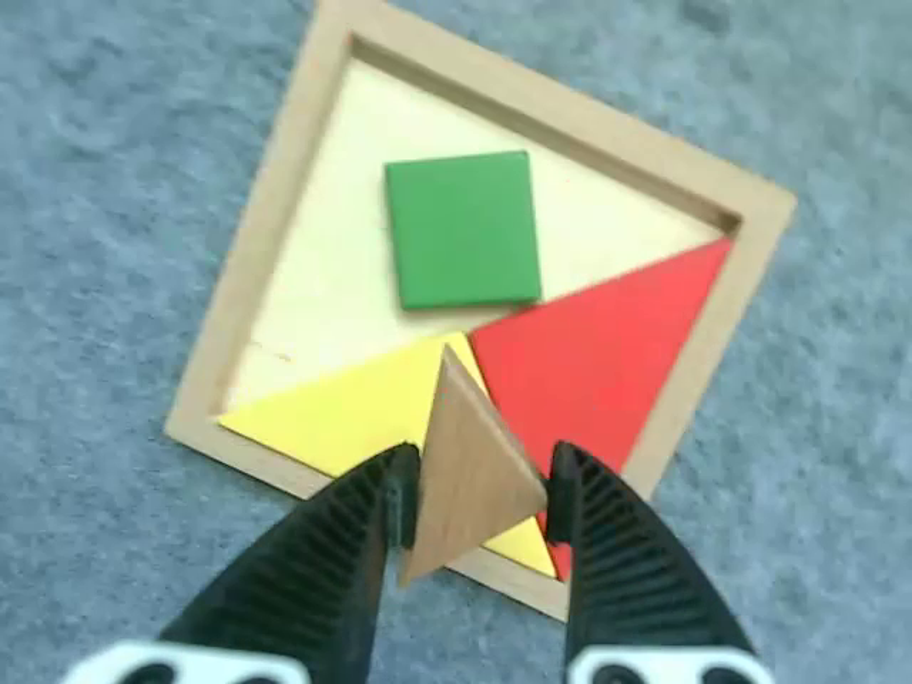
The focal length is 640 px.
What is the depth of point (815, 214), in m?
0.16
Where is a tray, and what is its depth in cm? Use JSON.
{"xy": [270, 215], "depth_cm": 15.8}
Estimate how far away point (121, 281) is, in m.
0.17
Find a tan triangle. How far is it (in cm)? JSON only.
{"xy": [462, 478], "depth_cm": 11.2}
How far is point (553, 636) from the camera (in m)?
0.18
